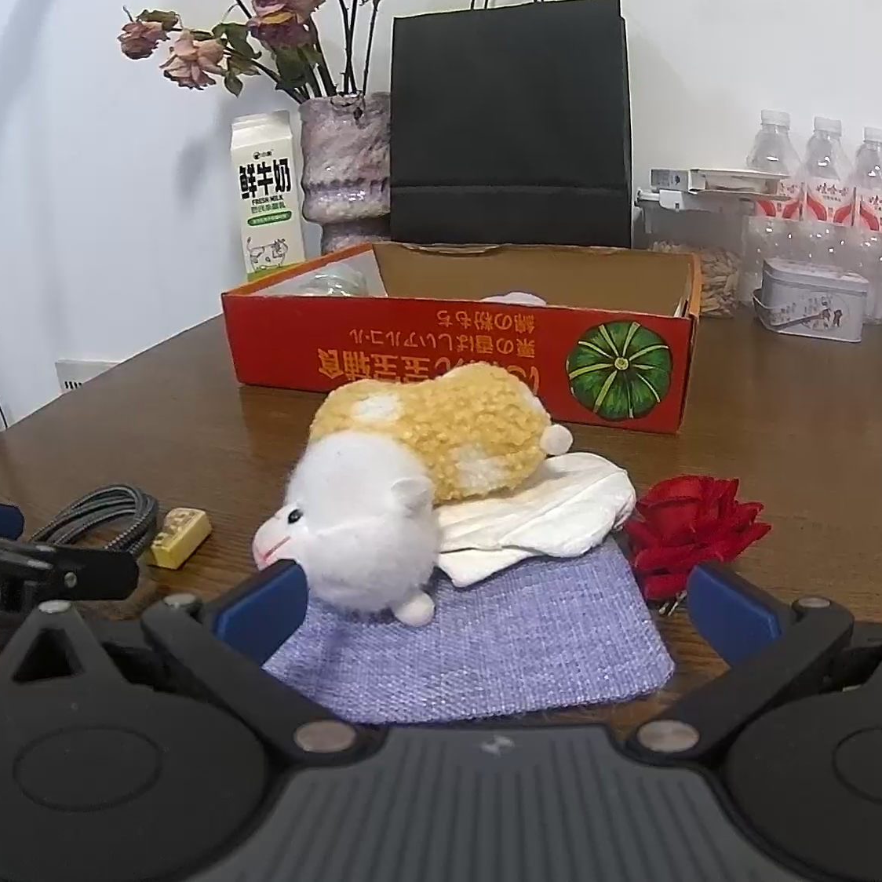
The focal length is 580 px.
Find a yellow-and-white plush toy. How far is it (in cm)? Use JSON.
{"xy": [473, 426], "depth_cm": 23.0}
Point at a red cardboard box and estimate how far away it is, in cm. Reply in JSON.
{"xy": [604, 355], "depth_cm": 31.6}
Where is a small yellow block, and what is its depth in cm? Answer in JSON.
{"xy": [185, 526], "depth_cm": 23.1}
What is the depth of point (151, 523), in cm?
22.2
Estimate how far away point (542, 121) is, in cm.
51.5
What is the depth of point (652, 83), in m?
0.562
